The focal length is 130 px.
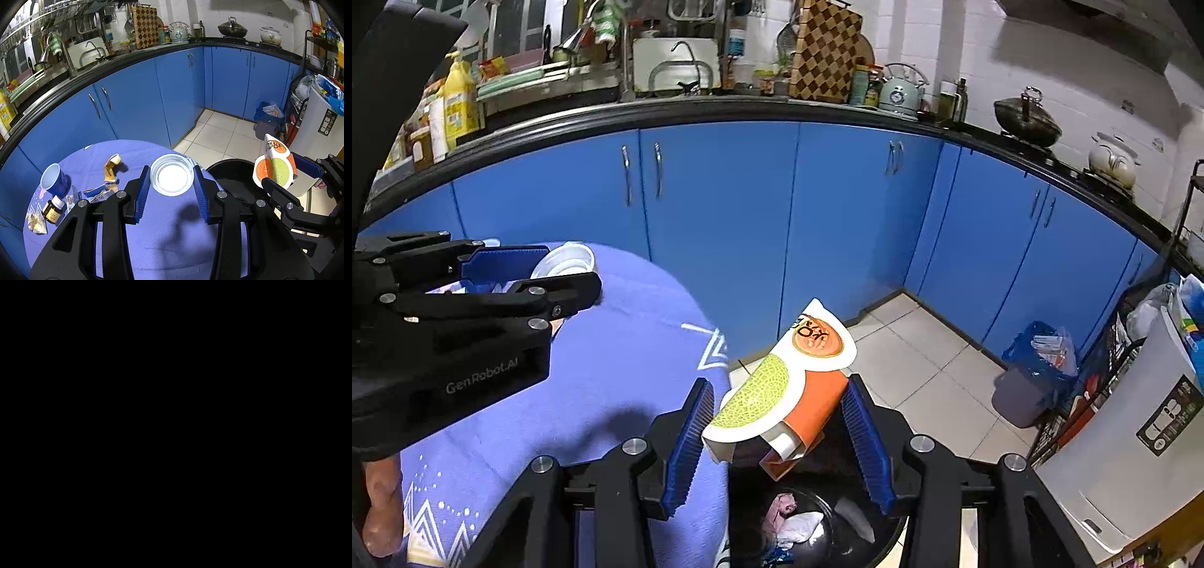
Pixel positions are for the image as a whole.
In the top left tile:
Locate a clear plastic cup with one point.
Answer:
[172, 178]

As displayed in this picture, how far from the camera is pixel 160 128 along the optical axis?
88.6 centimetres

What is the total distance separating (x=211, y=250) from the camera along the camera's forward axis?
14.4cm

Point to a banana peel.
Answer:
(111, 168)

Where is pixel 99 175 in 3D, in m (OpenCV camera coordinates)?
(-0.176, 0.088, 0.280)

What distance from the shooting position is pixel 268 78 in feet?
2.819

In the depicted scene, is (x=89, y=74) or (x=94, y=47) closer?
(x=89, y=74)

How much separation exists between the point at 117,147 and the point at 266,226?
0.360 metres

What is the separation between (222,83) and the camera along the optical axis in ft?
3.905

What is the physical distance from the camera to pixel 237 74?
1034mm

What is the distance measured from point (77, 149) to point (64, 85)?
0.265 metres

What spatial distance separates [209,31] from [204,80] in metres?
0.808

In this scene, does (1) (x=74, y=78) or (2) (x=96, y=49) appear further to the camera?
(2) (x=96, y=49)

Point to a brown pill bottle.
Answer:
(53, 208)

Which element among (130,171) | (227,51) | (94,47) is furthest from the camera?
(227,51)

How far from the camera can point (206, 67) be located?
3.846 feet

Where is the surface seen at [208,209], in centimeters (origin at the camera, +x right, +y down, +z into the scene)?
(2.1, 4.0, 6.6)

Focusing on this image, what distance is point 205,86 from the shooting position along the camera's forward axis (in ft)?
4.363

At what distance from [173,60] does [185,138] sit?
0.695 meters

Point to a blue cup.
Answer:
[54,180]

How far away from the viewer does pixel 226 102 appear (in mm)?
1308
